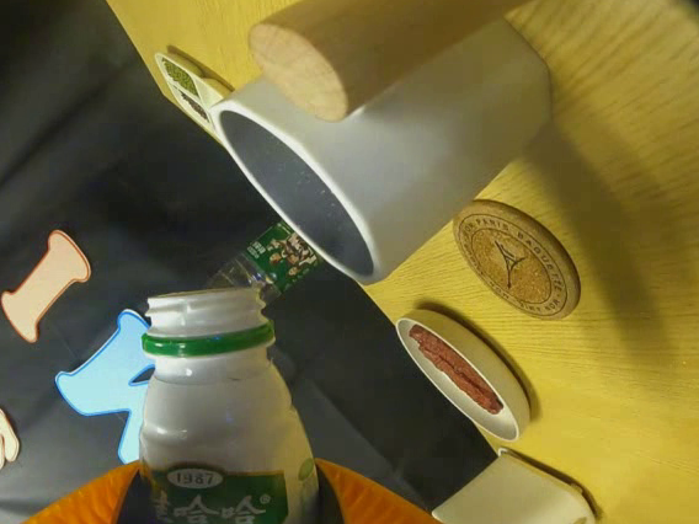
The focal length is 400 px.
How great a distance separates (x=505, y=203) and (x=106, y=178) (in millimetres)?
782

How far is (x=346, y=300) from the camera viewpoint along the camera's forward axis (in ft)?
2.32

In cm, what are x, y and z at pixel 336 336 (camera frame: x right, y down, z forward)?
(-2.0, 14.7, 69.3)

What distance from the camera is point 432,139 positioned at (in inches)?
4.04

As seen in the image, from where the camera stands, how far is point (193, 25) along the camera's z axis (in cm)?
30.5

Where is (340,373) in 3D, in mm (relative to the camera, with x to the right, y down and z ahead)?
(-11, 220, 681)

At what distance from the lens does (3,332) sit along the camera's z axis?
63.6 centimetres

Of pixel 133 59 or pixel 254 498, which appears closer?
pixel 254 498

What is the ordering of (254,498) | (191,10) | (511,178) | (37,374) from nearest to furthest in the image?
(254,498) → (511,178) → (191,10) → (37,374)

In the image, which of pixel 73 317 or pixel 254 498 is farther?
pixel 73 317

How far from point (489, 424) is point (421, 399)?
1.045ft

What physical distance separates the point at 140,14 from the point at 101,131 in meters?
0.43

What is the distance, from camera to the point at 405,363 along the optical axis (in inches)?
27.31

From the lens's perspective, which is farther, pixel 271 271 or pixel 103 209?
pixel 103 209

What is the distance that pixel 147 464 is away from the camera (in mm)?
89

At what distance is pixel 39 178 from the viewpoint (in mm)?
657

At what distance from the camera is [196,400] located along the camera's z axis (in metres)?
0.09

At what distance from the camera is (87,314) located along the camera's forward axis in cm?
67.3

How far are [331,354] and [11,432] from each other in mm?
775

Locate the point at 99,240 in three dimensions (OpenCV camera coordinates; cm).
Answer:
(-49.3, -6.2, 69.6)

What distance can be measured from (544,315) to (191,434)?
0.22 meters

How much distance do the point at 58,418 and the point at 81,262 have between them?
39.9cm

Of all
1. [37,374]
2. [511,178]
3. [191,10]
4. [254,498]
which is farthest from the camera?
[37,374]
